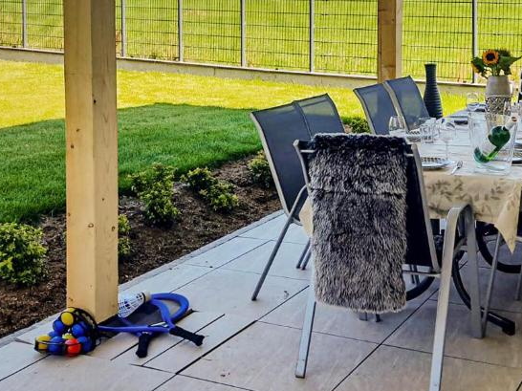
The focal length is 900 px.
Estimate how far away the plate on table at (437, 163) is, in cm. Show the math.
Endpoints: (421, 163), (454, 163)
Actual span ~ 13.1 cm
Apparent span = 454 - 421 = 33 px
Distance from the camera = focal length * actual span / apparent span = 900 * 13.1 / 33 = 357.3 cm
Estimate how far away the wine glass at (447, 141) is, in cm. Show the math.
Endpoints: (444, 117), (450, 159)
Actual span ~ 19.7 cm
Apparent span = sqrt((450 - 444)**2 + (159 - 117)**2) = 42 px
Distance from the camera = focal length * actual span / apparent span = 900 * 19.7 / 42 = 422.1 cm
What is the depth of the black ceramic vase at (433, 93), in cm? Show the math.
Endpoints: (427, 62), (435, 118)
Actual span ~ 37.6 cm
Apparent span = sqrt((435 - 427)**2 + (118 - 62)**2) = 57 px
Distance from the camera = focal length * actual span / apparent span = 900 * 37.6 / 57 = 593.7 cm
